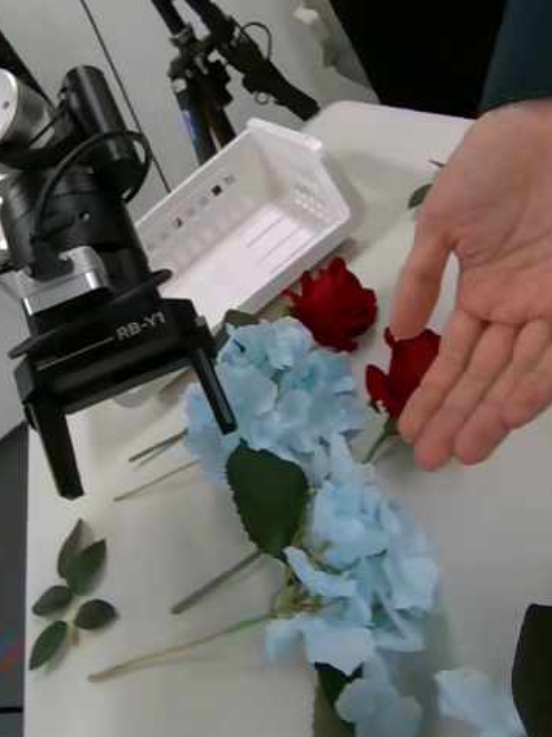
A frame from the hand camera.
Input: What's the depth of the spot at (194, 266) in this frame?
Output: About 90cm from the camera.
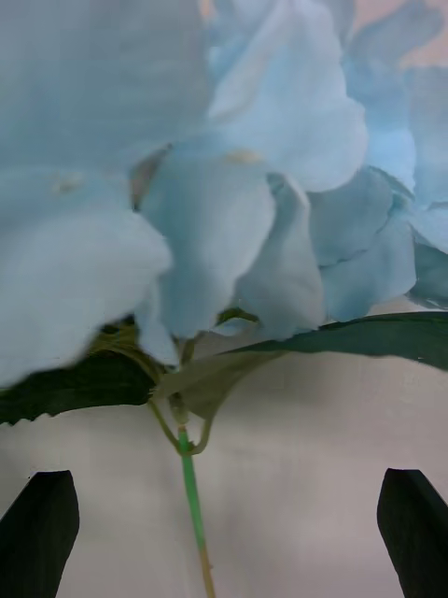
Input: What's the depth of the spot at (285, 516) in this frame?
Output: About 14cm from the camera.
